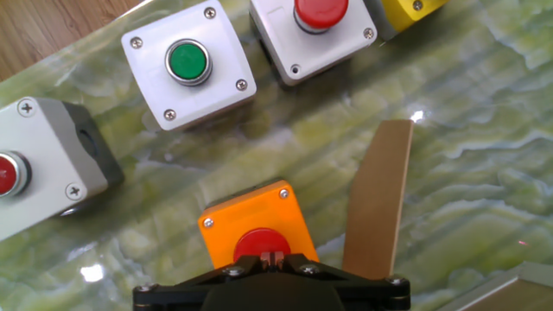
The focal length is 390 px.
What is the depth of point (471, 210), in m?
0.358
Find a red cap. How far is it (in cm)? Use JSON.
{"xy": [7, 175], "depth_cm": 23.6}
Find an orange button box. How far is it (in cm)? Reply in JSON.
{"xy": [232, 227], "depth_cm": 27.9}
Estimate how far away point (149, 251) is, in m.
0.337
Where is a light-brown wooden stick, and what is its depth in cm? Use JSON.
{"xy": [378, 199], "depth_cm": 29.0}
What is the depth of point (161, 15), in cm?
33.2
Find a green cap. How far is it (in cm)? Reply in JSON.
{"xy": [188, 65], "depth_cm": 25.0}
